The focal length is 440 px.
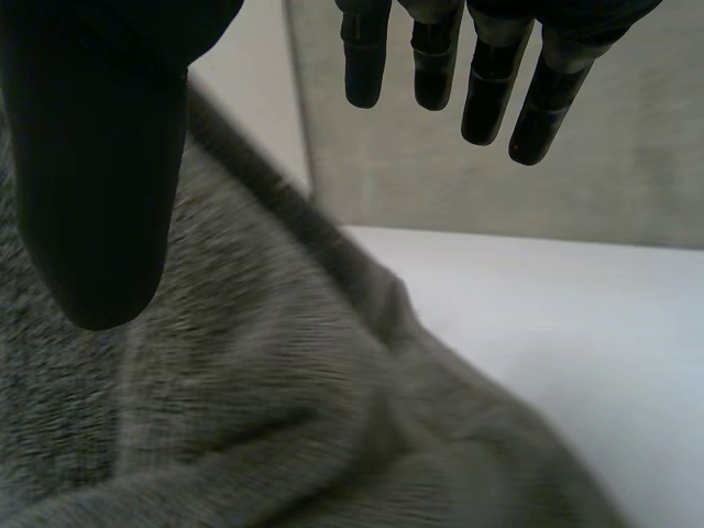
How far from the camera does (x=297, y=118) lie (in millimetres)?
872

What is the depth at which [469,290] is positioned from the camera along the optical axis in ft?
1.620

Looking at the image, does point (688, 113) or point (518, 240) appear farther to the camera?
point (518, 240)

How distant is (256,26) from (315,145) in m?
0.238

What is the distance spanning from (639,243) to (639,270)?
2.61 inches

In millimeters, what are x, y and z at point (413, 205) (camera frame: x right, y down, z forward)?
(112, -95, 748)

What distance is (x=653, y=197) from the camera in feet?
1.687

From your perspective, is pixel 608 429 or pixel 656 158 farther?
pixel 656 158

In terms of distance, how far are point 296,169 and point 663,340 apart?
711mm

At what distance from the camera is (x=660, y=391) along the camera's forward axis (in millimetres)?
289

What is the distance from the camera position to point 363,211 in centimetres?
83.0

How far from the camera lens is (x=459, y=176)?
675 mm

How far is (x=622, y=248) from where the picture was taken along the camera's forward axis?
551mm

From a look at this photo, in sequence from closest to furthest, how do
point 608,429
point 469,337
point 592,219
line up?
1. point 608,429
2. point 469,337
3. point 592,219

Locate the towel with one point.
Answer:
[254, 417]

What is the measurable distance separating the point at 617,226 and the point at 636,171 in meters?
0.071

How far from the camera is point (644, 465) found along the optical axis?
0.236m

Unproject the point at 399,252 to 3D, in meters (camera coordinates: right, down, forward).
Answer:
(0.081, -0.013, 0.681)
